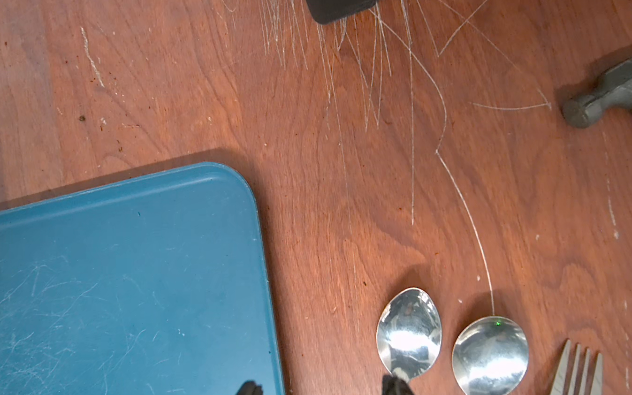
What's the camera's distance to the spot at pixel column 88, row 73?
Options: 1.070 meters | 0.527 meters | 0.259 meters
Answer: 0.259 meters
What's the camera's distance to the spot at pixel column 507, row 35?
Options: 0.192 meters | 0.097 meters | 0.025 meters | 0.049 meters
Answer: 0.192 meters
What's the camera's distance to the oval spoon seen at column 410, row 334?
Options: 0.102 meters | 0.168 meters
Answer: 0.168 meters
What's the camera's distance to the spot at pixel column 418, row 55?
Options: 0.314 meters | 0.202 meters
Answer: 0.202 meters
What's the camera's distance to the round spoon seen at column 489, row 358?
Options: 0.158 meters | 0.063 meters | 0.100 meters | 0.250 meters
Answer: 0.158 meters
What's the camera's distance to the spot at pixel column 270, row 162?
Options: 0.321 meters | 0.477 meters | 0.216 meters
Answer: 0.216 meters
